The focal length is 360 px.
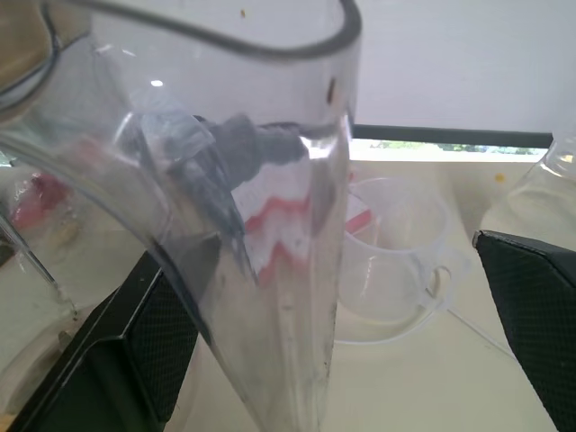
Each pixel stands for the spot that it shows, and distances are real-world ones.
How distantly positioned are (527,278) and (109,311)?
0.085 meters

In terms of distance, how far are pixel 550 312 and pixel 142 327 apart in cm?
7.8

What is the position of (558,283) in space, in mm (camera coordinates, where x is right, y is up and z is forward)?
(53, -13, 68)

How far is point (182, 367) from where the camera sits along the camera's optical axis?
0.076 m

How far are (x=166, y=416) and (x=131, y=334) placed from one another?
0.024 m

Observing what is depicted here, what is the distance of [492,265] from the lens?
3.53 inches

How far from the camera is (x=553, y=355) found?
6.9 centimetres

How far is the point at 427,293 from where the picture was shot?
1.096 feet

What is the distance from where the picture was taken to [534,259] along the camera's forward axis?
2.91 inches

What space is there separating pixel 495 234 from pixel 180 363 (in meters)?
0.082

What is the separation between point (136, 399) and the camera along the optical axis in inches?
2.48

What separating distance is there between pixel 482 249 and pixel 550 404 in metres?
0.037

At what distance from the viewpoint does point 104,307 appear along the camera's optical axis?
65 millimetres

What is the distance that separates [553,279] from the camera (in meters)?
0.069

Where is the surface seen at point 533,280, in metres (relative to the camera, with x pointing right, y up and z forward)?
(0.052, -0.014, 0.074)

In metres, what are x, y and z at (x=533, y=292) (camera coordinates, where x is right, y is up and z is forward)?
(0.052, -0.016, 0.074)

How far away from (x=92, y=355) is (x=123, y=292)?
0.013 m

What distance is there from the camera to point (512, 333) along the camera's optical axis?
8.2cm
